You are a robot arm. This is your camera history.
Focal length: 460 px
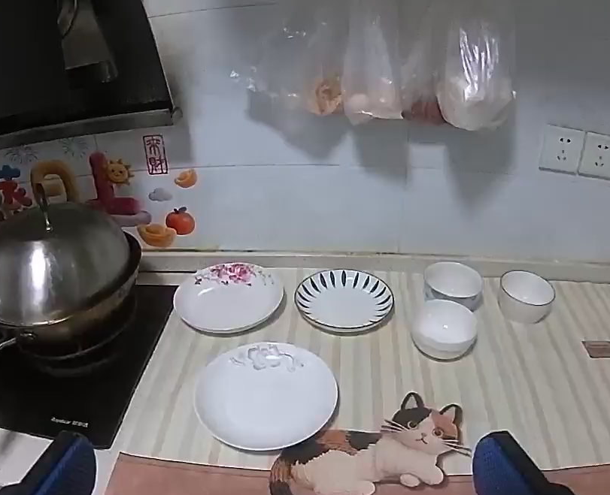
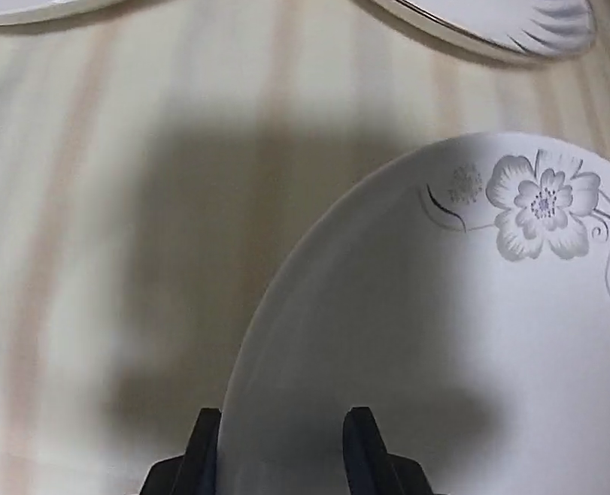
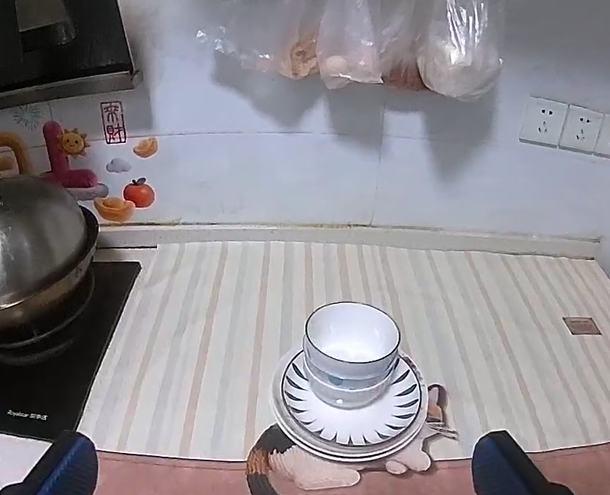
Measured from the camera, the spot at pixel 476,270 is 33.5 in away.
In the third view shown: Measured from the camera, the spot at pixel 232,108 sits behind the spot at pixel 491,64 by 6.6 in.
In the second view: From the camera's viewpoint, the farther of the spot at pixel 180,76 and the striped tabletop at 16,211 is the spot at pixel 180,76.
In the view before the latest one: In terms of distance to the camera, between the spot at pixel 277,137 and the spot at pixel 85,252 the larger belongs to the spot at pixel 277,137.
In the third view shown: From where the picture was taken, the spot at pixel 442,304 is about 30.1 in away.
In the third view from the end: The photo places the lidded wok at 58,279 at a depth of 23.5 in.
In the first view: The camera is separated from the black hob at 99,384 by 26.0 in.
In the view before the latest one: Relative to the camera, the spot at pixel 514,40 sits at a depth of 11.3 in.
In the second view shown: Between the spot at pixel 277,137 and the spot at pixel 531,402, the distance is 7.0 in.
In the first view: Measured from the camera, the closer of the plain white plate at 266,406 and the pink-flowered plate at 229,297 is the plain white plate.
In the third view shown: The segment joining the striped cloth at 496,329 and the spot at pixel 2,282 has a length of 29.6 in.
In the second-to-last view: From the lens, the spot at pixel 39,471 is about 6.7 in away.
